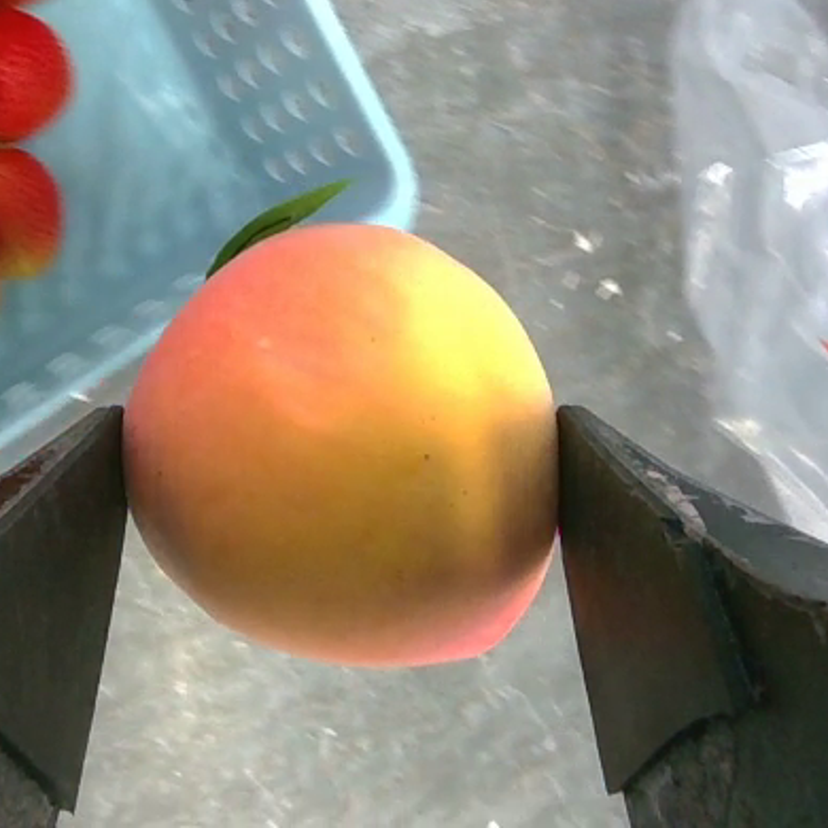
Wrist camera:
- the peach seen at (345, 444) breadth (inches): 2.7
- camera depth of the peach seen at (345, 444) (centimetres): 11.4
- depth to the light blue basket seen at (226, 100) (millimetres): 265
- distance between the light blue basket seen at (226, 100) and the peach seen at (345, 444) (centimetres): 17.9
